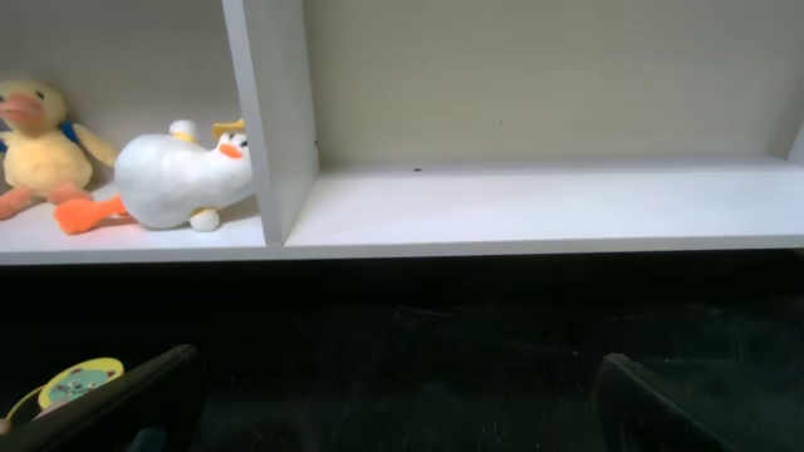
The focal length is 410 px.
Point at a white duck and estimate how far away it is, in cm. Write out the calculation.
Pixel: (180, 181)
Opposite edges: (152, 135), (154, 228)
Size in the image = √((154 − 152)² + (228 − 135)²) = 93 px
True size ≈ 7.5 cm
Depth = focal length × true size ÷ size in the image = 410 × 7.5 ÷ 93 = 33.1 cm
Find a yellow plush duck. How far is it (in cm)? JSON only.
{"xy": [45, 163], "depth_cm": 38.0}
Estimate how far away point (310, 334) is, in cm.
34.9
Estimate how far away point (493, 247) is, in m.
0.320
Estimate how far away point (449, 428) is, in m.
0.269
